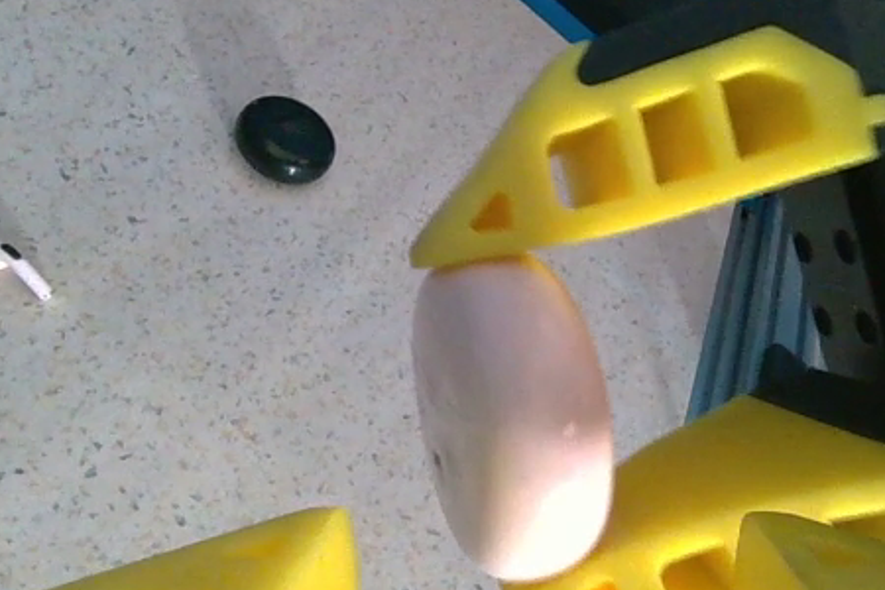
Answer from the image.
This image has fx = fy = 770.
1. Would the black round disc have to move rightward in the picture to reach its centre?
yes
2. If the black round disc were pushed directly away from the centre of the photo, which way would it move in the image, left or right?
left
